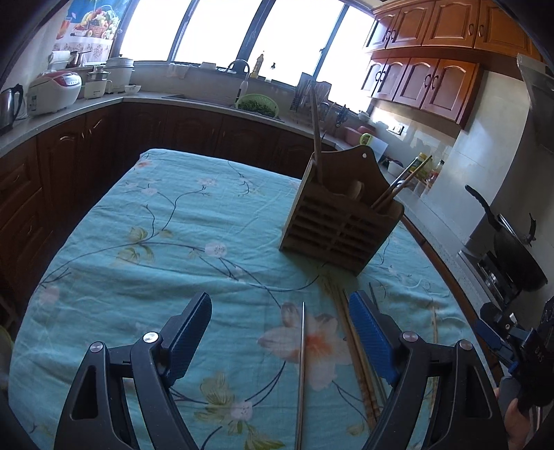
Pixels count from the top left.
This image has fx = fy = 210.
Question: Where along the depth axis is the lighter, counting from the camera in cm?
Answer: I can't find the lighter in this picture.

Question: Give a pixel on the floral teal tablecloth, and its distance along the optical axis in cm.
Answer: (156, 242), 28.4 cm

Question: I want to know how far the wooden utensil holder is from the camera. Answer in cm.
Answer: Approximately 32.6 cm

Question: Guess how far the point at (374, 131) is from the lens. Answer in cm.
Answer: Approximately 167.4 cm

